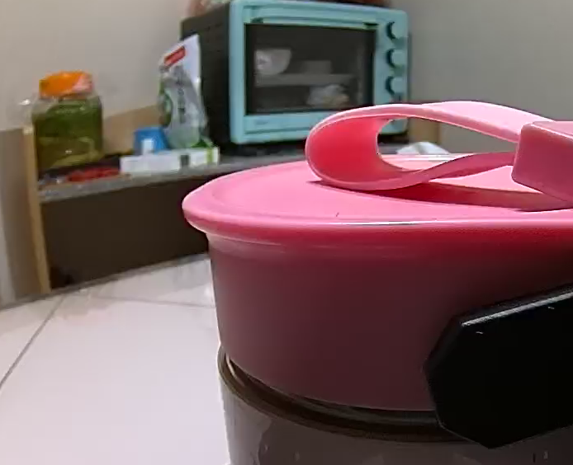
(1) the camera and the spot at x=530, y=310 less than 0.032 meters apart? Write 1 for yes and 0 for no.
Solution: 0
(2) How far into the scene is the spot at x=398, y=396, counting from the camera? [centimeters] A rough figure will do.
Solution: About 8 centimeters
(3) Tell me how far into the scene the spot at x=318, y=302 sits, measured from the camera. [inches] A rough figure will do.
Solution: About 3 inches
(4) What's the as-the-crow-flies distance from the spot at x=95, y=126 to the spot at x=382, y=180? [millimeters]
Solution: About 1121 millimeters
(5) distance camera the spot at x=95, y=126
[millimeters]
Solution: About 1140 millimeters
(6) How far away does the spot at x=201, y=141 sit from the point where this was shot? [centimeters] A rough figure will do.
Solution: About 118 centimeters
